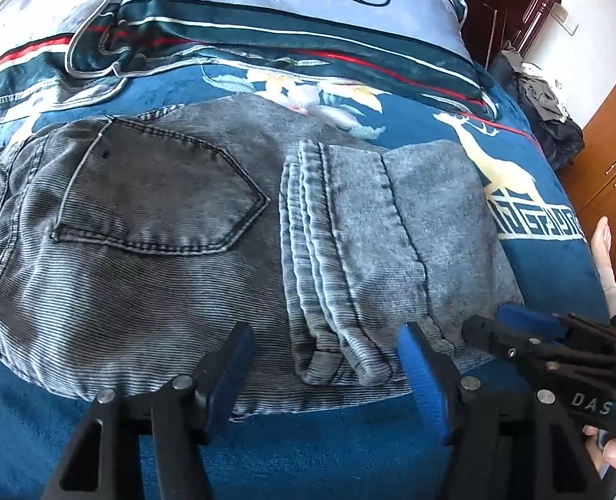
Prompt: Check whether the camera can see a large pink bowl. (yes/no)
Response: No

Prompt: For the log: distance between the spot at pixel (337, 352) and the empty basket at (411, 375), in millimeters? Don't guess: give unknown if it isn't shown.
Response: unknown

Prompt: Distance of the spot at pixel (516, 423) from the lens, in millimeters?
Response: 50 millimeters

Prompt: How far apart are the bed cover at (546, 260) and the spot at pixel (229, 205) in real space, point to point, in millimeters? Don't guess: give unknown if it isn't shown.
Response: 328 millimeters

